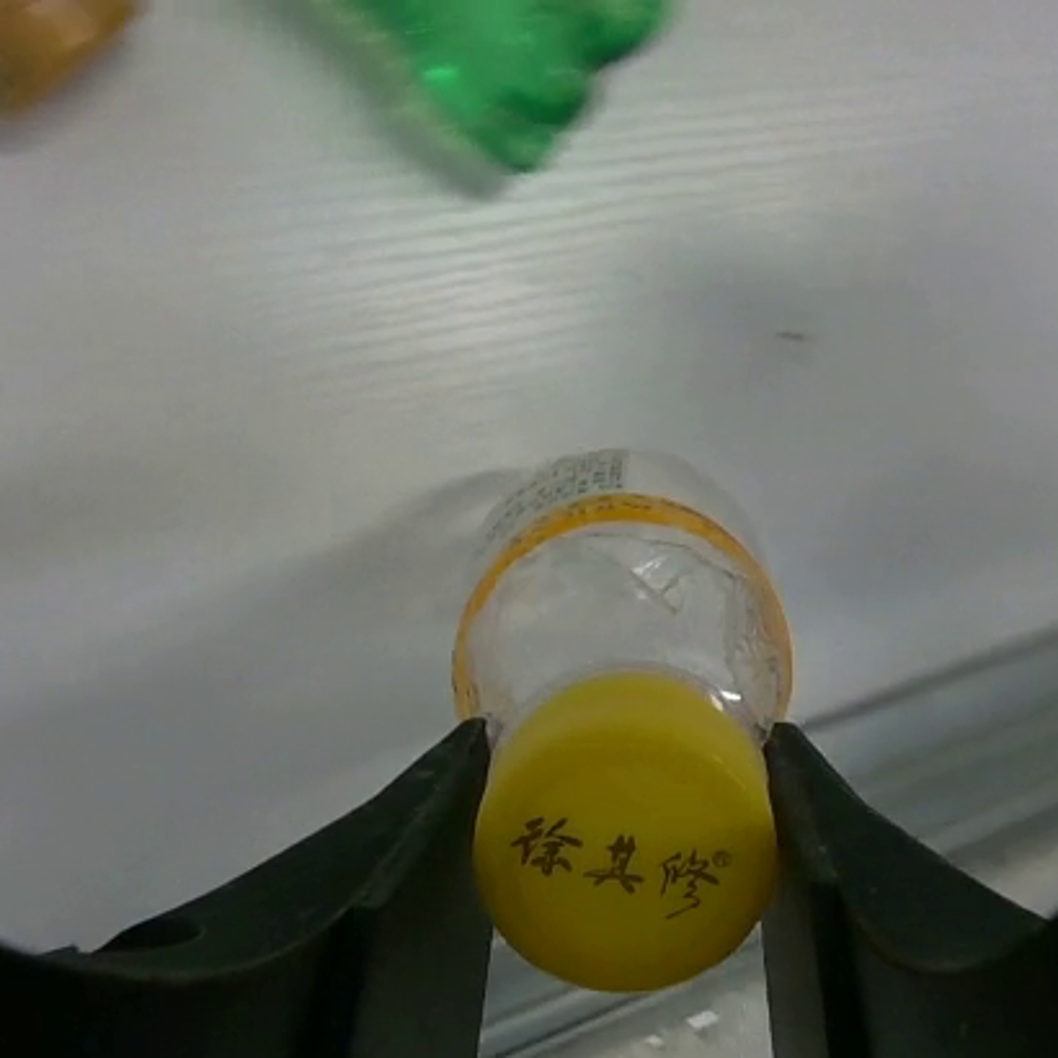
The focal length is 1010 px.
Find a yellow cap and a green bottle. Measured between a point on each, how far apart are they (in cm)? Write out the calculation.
Yellow cap: at (623, 850), depth: about 10.9 cm
Green bottle: at (501, 65), depth: about 21.9 cm
Difference in the image plane: about 15.1 cm
Depth difference = 21.9 - 10.9 = 11.0 cm
Distance = sqrt(difference in the image plane^2 + depth difference^2) = sqrt(15.1^2 + 11.0^2) = 18.7 cm
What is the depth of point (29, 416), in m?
0.233
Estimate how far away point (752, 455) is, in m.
0.303
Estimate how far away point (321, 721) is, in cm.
27.1
